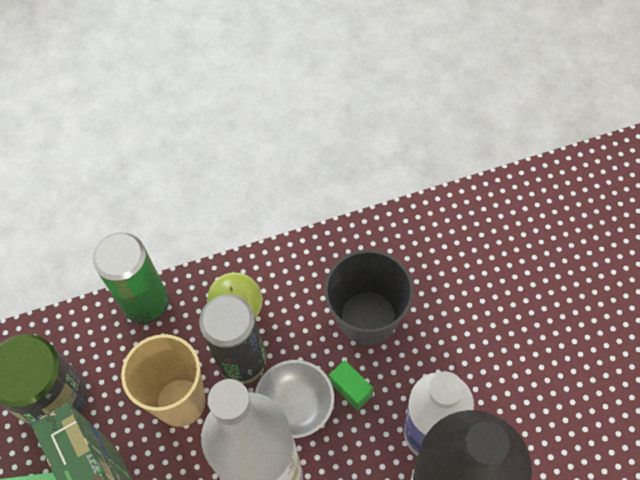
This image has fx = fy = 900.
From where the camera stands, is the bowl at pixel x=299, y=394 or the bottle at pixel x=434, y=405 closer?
bottle
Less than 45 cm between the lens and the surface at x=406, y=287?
no
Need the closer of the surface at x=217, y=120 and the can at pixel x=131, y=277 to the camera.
can at pixel x=131, y=277
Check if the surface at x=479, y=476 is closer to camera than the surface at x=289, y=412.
yes
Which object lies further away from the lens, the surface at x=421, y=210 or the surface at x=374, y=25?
surface at x=374, y=25
